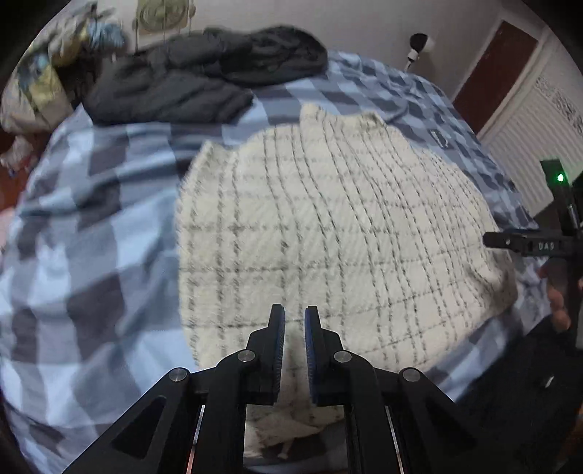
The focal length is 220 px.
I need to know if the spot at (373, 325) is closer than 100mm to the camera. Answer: no
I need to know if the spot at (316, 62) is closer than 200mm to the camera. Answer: no
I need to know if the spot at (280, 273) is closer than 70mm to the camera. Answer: no
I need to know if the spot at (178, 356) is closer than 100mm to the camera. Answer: no
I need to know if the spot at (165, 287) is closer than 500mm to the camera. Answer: yes
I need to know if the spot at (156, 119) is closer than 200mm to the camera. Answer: no
